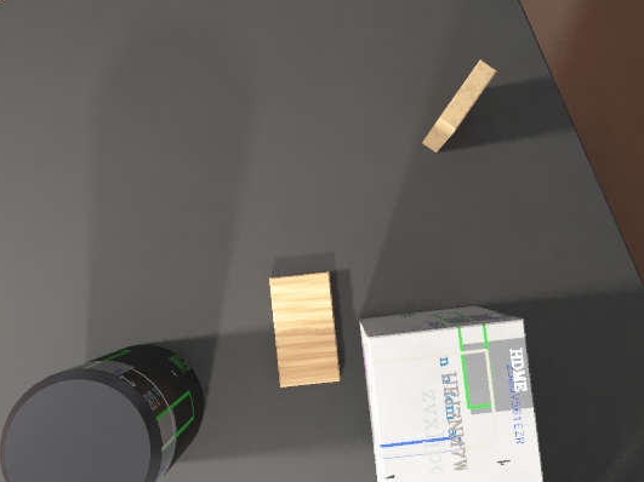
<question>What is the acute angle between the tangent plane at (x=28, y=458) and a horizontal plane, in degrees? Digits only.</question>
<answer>0</answer>
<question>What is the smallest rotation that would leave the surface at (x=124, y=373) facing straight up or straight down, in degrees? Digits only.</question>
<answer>89</answer>
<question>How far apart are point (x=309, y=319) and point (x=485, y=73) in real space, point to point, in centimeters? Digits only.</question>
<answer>17.5</answer>
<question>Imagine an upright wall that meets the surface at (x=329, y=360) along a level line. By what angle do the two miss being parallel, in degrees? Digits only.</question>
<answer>90</answer>
